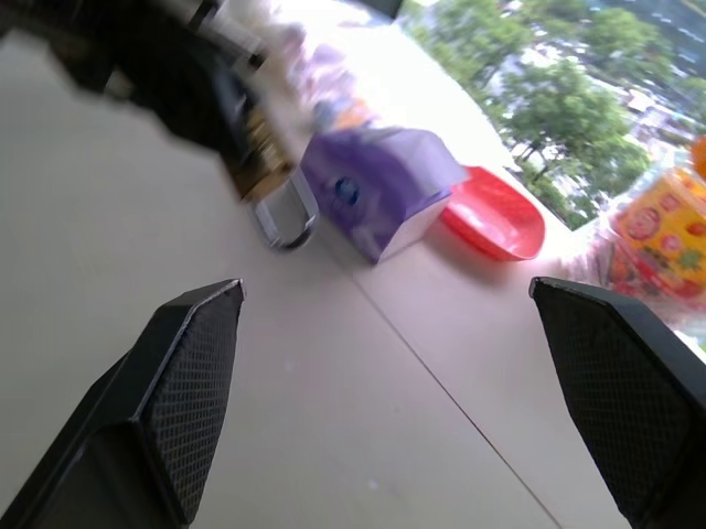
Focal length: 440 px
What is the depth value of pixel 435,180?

~371 millimeters.

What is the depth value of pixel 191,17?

~155 millimeters.

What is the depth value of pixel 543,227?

~512 millimeters.

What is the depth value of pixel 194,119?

~151 millimeters.

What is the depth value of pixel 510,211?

~533 millimeters.

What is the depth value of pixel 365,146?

~352 millimeters.

